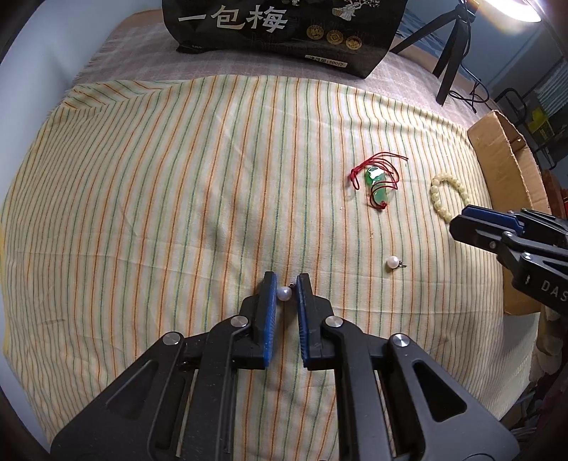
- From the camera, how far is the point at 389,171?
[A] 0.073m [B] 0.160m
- [B] 0.160m
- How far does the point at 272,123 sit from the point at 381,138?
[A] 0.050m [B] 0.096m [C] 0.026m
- [B] 0.096m
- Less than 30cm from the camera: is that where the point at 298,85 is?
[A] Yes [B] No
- [A] Yes
